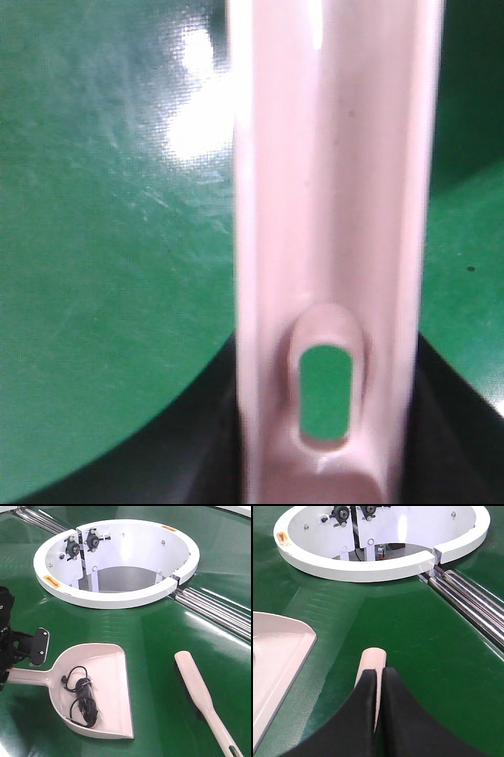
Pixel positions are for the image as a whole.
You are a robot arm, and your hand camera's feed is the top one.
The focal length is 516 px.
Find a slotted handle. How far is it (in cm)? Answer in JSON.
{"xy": [330, 157], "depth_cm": 11.0}
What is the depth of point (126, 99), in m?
0.162
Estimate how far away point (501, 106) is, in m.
0.154
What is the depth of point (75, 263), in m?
0.199
